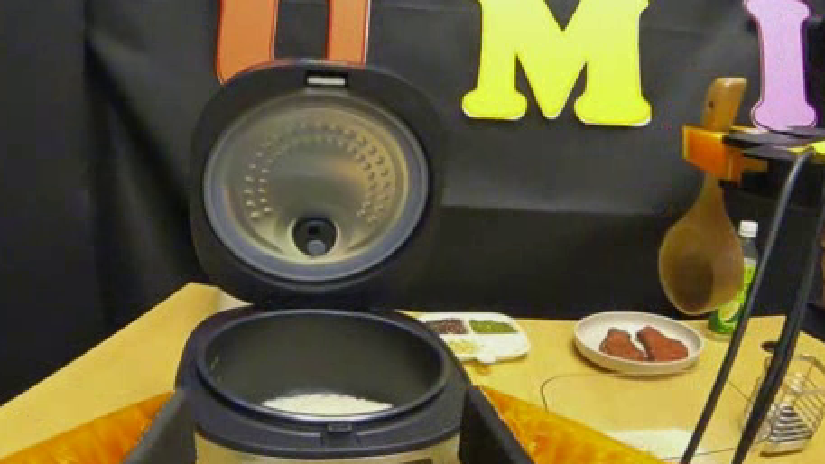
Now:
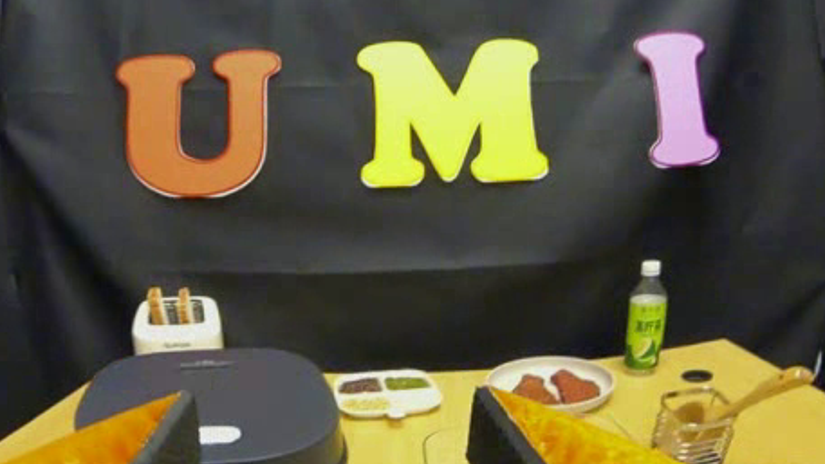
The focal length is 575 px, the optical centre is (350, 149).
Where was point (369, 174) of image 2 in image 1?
[470, 103]
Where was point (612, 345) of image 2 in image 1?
[701, 307]
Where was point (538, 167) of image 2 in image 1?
[641, 113]
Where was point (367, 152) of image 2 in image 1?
[469, 80]
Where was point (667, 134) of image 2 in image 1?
[769, 96]
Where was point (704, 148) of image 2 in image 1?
[804, 116]
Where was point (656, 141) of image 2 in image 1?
[758, 102]
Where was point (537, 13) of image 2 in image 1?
out of view
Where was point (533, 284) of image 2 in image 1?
[623, 235]
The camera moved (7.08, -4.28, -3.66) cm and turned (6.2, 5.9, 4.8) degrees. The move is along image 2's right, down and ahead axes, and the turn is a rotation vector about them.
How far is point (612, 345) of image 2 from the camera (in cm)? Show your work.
Same point in image 1: (701, 307)
Lens distortion: too large to triangulate
Depth ≈ 97.8 cm
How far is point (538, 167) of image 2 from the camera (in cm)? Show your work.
Same point in image 1: (641, 113)
Lens distortion: too large to triangulate
Depth ≈ 101.8 cm
